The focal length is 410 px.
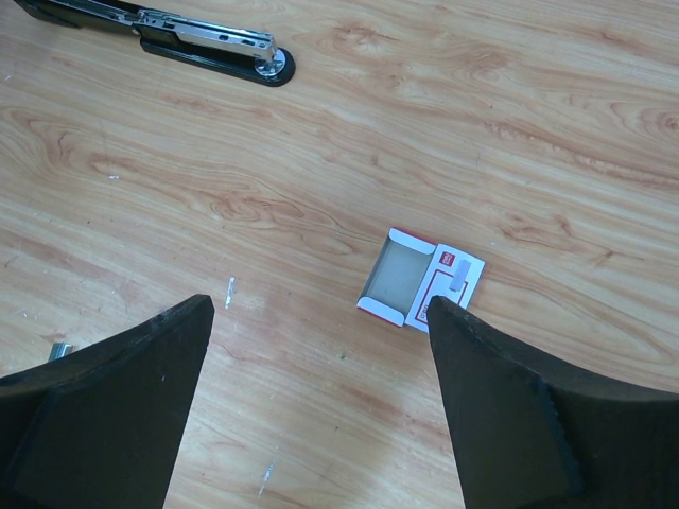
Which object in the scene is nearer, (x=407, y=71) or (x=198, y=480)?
(x=198, y=480)

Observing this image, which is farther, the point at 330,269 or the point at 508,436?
the point at 330,269

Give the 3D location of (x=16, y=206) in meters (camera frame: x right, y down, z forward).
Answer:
(-0.298, -0.042, 0.380)

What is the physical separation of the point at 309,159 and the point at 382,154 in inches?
2.50

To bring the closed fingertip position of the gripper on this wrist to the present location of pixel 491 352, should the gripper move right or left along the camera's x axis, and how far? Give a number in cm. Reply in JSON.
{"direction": "right", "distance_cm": 4.2}

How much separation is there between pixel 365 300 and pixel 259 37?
237mm

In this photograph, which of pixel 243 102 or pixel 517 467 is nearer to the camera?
pixel 517 467

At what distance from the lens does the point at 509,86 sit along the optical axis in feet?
1.161

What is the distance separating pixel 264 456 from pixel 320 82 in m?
0.320

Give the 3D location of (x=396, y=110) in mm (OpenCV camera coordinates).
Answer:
(52, -123, 360)

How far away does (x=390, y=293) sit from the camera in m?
0.328

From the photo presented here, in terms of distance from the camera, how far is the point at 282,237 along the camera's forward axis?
349 millimetres

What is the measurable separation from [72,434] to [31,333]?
36.0 cm

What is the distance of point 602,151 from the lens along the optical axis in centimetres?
33.6

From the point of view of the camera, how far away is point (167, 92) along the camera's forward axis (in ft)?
1.267

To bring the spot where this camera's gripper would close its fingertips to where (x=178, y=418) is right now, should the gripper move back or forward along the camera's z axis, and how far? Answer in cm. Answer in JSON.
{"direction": "back", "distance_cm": 2.9}

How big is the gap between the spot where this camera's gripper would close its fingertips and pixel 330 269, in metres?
0.191

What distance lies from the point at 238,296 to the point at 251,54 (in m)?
0.211

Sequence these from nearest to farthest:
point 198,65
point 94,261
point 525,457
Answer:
point 525,457
point 94,261
point 198,65

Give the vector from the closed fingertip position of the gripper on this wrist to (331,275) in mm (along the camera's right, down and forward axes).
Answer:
(2, 0, 190)

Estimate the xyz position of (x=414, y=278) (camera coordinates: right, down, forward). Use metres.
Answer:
(0.062, 0.021, 0.327)

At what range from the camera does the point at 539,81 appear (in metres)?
0.352

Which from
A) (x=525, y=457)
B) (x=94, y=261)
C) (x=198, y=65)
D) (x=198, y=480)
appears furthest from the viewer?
(x=198, y=65)

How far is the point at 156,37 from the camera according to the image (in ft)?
1.242

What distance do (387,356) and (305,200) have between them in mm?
145

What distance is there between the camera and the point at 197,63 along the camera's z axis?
1.259 ft

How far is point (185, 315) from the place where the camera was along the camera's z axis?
0.125 meters
